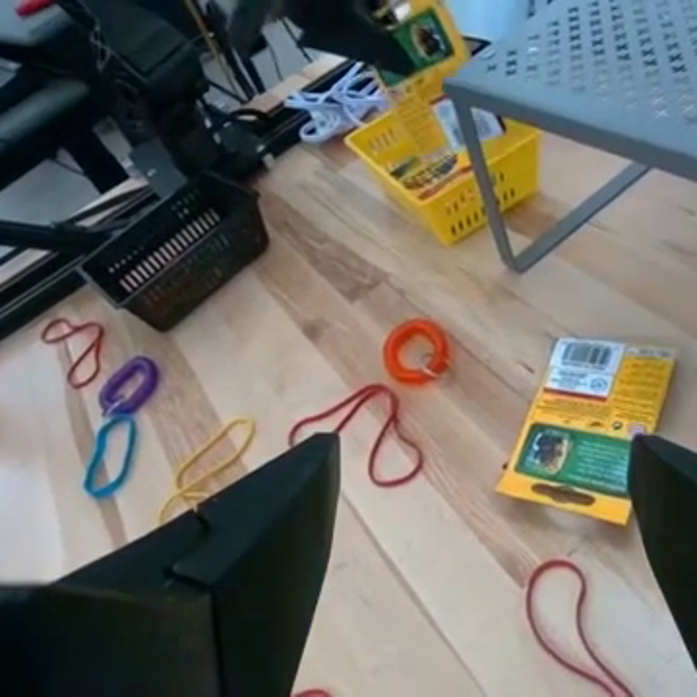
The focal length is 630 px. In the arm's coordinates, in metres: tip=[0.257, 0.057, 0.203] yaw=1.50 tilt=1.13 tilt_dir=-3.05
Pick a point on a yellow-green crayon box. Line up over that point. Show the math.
Yellow-green crayon box: at (601, 397)
Going straight down, the gripper lands: below the image
Gap right in the image ≈ 0.019 m
Gap up in the image ≈ 0.162 m
Image right, in the arm's axes = (cos(yaw), sin(yaw)) = (cos(1.50), sin(1.50)) = (0.071, 0.997)
Image up, in the arm's axes = (-sin(yaw), cos(yaw)) = (-0.997, 0.071)
Move = gap right * image right + gap up * image up = 0.019 * (0.071, 0.997) + 0.162 * (-0.997, 0.071) = (-0.160, 0.030) m
New position = tip + move = (0.257, 0.057) + (-0.160, 0.030) = (0.097, 0.087) m
Distance to move = sqrt((-0.160)^2 + 0.030^2) = 0.163 m
Already lined up (within 0.02 m)? 0.163 >= 0.02, so no
